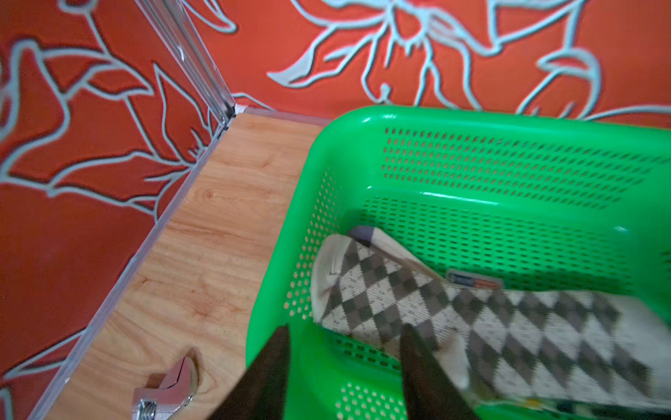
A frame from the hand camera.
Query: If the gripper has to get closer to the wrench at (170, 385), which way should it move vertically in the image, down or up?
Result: down
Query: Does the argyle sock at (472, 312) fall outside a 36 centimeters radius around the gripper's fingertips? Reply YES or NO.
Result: NO
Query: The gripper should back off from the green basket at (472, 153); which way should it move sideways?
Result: left
